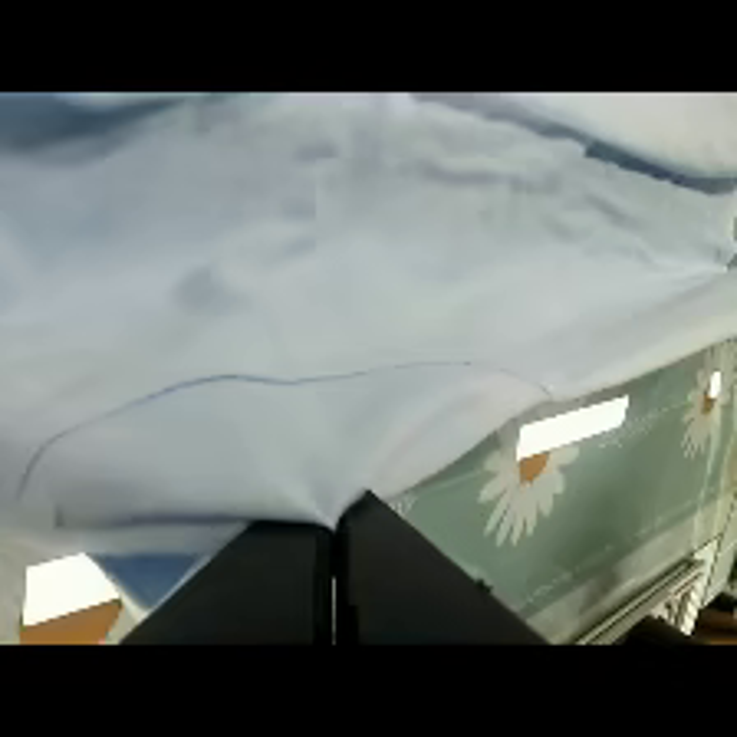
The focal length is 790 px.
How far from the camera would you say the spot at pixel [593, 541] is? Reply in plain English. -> The camera sees the spot at pixel [593, 541] at a depth of 603 millimetres.
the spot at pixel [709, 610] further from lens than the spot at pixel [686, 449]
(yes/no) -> Yes.
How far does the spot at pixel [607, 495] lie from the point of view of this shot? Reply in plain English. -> From the viewpoint of this photo, the spot at pixel [607, 495] is 597 millimetres away.
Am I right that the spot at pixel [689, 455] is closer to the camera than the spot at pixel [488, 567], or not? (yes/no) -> No.
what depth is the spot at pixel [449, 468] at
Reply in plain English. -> The distance between the lens and the spot at pixel [449, 468] is 426 millimetres.
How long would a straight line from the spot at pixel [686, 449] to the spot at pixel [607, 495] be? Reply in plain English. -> The segment joining the spot at pixel [686, 449] and the spot at pixel [607, 495] has a length of 141 millimetres.
